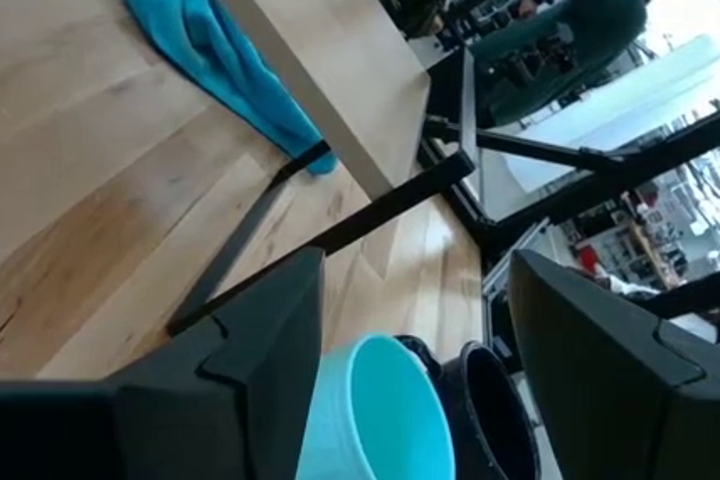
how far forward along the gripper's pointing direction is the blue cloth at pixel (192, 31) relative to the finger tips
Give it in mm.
about 351 mm
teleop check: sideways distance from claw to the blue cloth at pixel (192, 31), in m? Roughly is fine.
left: 0.16 m
